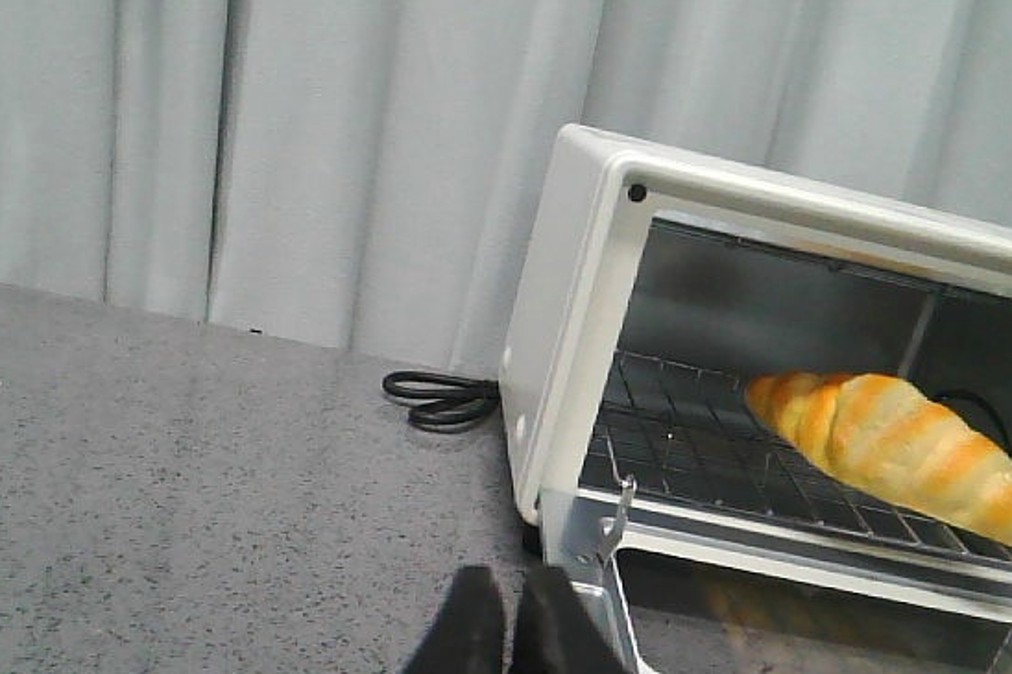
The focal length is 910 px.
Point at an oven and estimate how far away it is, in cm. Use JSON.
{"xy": [569, 316], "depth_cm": 40.3}
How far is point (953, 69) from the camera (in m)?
0.672
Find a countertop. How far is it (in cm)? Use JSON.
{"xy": [165, 523], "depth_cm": 41.2}
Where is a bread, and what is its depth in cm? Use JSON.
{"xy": [903, 453], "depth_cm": 41.9}
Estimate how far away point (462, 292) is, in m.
0.699
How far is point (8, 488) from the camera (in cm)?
41.0
